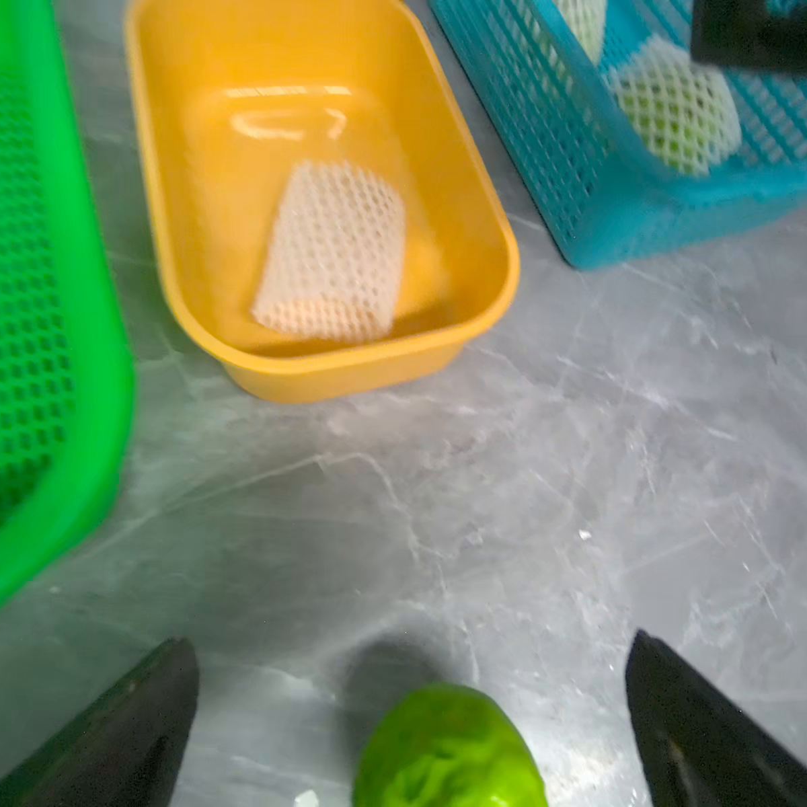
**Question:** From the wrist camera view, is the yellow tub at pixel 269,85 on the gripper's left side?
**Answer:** yes

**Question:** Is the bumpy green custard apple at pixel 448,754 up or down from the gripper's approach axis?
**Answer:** down

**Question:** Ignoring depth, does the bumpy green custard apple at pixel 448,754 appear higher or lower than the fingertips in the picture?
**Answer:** lower

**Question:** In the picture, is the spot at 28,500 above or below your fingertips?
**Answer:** above

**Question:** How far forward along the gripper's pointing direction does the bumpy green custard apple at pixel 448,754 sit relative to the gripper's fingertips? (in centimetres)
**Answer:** 1.7 centimetres

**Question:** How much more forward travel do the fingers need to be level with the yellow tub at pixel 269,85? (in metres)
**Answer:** 0.309 metres

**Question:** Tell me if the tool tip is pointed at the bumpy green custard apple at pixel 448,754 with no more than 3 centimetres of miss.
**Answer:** no

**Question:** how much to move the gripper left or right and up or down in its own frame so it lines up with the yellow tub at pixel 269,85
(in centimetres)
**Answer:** left 10.4 centimetres; up 13.2 centimetres

